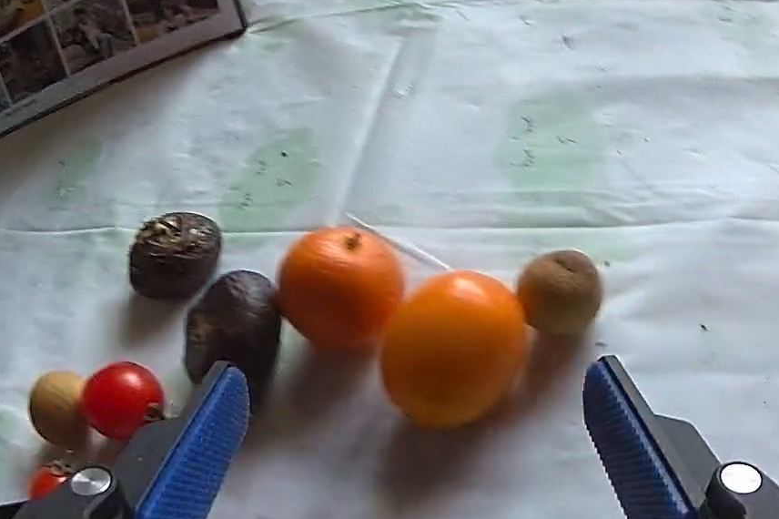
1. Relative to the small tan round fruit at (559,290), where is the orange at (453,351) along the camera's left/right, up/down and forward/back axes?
Left 3.1 cm, down 1.3 cm, back 1.5 cm.
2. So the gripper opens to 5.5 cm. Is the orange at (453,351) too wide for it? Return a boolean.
False
